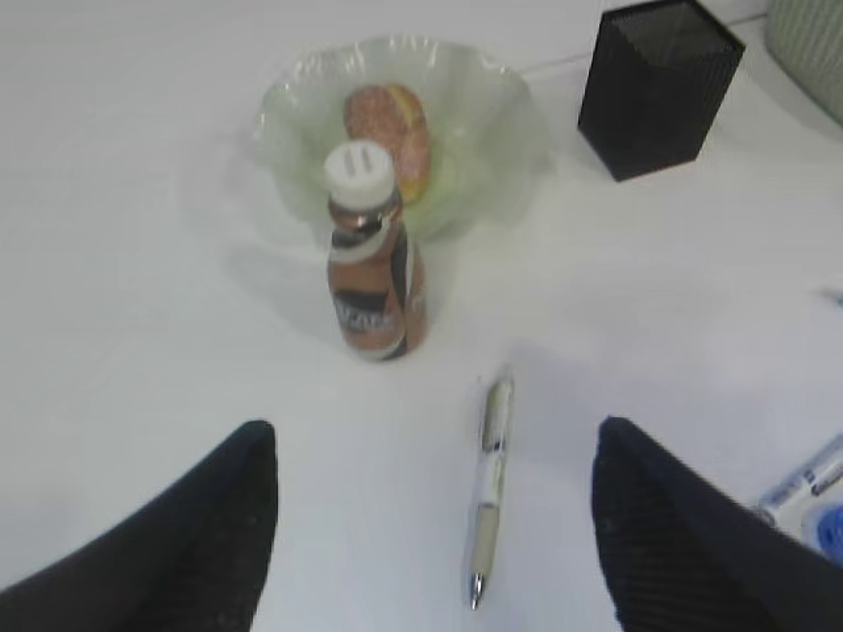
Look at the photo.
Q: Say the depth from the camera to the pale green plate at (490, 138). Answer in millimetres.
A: 517 mm.
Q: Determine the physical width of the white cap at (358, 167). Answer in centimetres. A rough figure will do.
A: 3 cm.
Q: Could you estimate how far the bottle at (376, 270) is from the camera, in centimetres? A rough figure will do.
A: 35 cm.
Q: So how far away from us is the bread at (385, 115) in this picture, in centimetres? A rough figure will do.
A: 47 cm.
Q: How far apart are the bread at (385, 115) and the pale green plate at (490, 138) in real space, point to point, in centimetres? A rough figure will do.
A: 9 cm.
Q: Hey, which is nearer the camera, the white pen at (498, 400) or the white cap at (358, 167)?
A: The white cap.
